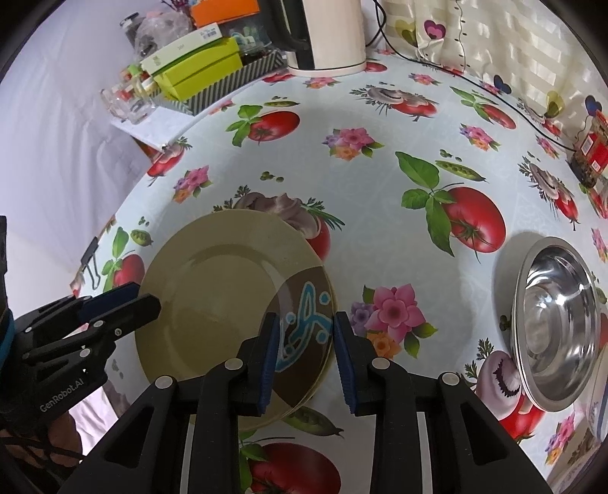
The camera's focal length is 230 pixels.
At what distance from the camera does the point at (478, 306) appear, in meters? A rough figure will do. Depth: 0.13 meters.
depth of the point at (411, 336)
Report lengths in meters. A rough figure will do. That's 0.14 meters.
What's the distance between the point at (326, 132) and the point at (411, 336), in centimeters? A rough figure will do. Somewhere around 22 centimeters.
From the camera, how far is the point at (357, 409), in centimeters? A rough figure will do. Looks like 6 centimeters.
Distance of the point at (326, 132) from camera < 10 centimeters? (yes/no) no
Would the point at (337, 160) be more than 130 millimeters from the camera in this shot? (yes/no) yes
